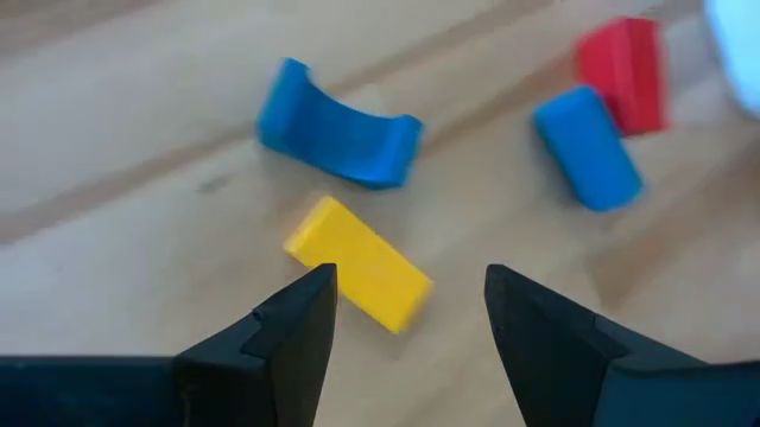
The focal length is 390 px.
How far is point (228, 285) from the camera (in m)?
0.17
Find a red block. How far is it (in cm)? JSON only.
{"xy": [622, 71], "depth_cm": 20.2}
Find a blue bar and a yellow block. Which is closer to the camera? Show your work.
Blue bar: at (588, 148), depth: about 19.8 cm
Yellow block: at (356, 263), depth: about 16.7 cm
Compare the depths: 16.7 < 19.8
Answer: yellow block
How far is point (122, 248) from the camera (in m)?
0.15
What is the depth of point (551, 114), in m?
0.20
